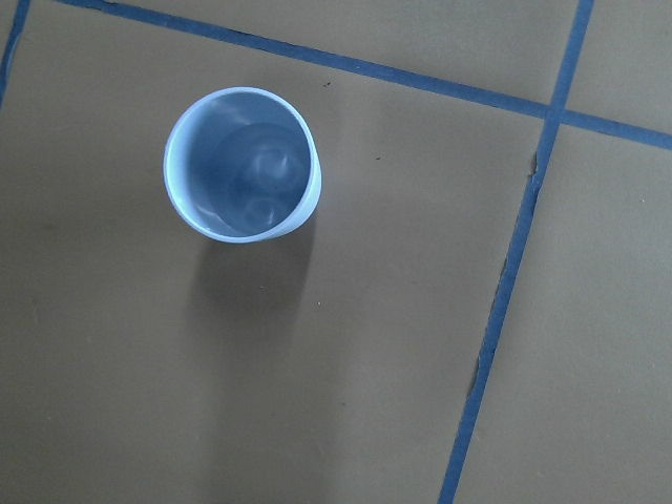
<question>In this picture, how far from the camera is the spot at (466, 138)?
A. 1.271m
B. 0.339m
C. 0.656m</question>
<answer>B</answer>
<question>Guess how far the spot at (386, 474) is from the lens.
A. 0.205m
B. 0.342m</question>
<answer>B</answer>
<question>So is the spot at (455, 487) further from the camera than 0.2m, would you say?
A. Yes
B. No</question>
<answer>A</answer>
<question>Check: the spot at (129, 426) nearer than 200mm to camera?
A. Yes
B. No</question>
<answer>B</answer>
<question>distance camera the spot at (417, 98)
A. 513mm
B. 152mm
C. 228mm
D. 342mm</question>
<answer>D</answer>
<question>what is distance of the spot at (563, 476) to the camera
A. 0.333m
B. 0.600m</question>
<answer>A</answer>
